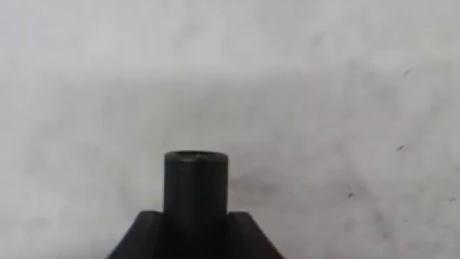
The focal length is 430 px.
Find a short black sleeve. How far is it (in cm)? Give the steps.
Pixel: (196, 200)
Endpoints: (164, 217), (225, 219)
Size in pixels = √((225 − 164)² + (219 − 217)²) = 61 px
Real size ≈ 1.6 cm
Depth = focal length × real size ÷ size in pixels = 430 × 1.6 ÷ 61 = 11.3 cm
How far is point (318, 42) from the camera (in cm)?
17.0
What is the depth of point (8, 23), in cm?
14.8
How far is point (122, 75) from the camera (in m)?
0.16
